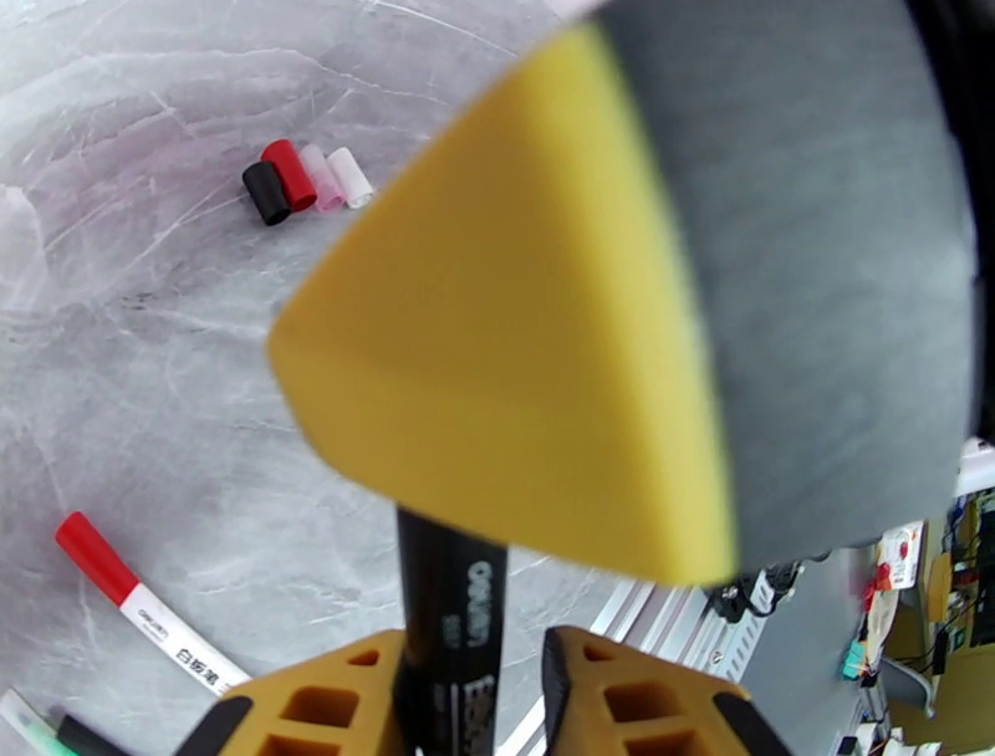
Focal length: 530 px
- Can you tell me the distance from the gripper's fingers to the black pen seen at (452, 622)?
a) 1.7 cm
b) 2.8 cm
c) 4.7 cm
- b)
